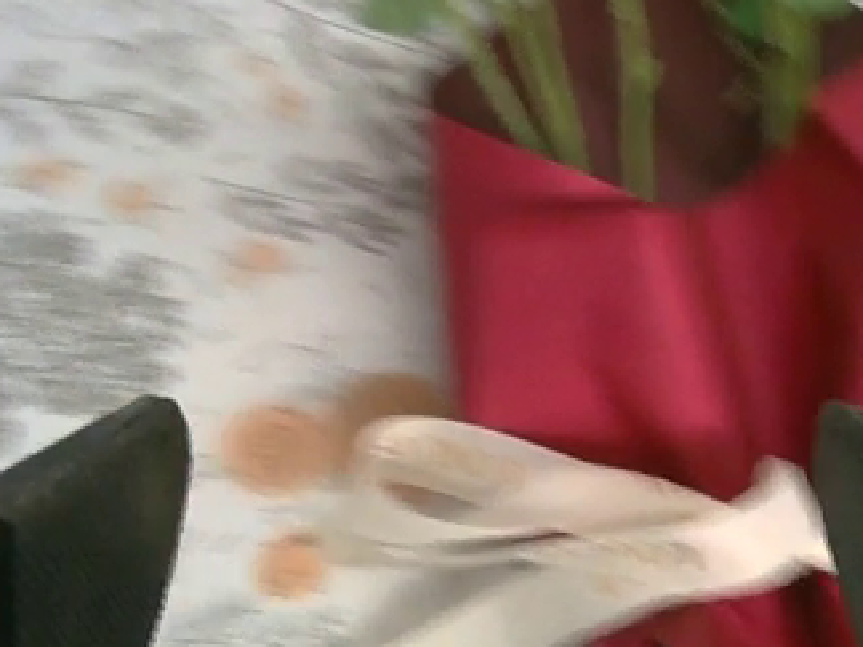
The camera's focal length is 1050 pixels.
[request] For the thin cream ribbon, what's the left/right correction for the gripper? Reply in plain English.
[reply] The lateral move that lines the hand up with the thin cream ribbon is 3.2 cm to the right.
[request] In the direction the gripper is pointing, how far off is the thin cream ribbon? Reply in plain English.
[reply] Along the gripper's pointing direction, the thin cream ribbon lies ahead of the fingertips by 6.2 cm.
